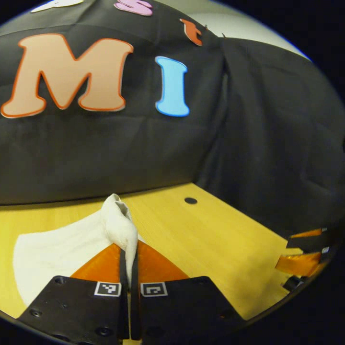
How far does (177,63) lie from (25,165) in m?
0.558

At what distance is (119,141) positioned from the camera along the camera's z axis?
38.0 centimetres

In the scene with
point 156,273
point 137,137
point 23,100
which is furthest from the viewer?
point 137,137

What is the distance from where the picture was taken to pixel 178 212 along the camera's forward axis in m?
0.503

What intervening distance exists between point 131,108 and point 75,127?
15.5 centimetres

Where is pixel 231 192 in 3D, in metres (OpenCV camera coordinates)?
(0.279, 0.102, 0.671)

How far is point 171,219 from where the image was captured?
45.7 cm

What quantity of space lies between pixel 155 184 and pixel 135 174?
0.093 meters

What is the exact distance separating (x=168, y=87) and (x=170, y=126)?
0.140m

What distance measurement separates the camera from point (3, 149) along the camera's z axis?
0.188m

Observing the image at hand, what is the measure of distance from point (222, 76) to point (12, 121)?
2.405ft

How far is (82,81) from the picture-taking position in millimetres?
251

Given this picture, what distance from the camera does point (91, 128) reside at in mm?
323

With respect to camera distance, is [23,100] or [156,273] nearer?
[156,273]

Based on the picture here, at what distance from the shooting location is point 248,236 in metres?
0.408

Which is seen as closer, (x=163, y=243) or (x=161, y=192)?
(x=163, y=243)

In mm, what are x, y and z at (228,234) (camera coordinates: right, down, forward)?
(182, 208, 414)

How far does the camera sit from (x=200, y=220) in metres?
0.471

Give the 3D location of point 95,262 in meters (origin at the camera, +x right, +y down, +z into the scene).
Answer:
(-0.053, 0.078, 0.086)

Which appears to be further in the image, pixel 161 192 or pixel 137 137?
pixel 161 192

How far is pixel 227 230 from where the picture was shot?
0.432 m

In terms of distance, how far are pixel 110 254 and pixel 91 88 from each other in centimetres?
37.7

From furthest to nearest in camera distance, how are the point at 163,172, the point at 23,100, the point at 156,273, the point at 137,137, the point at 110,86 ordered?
1. the point at 163,172
2. the point at 137,137
3. the point at 110,86
4. the point at 23,100
5. the point at 156,273
